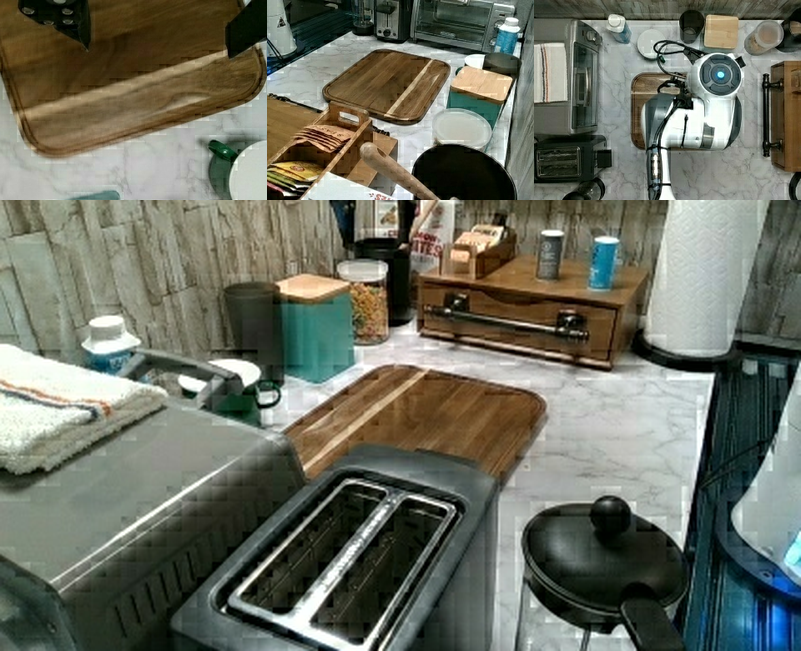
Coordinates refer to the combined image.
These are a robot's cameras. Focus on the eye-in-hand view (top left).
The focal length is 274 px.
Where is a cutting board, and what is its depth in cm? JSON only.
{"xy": [124, 84], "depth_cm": 41.8}
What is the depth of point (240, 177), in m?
0.36
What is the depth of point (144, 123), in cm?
41.8
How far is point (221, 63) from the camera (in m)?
0.43
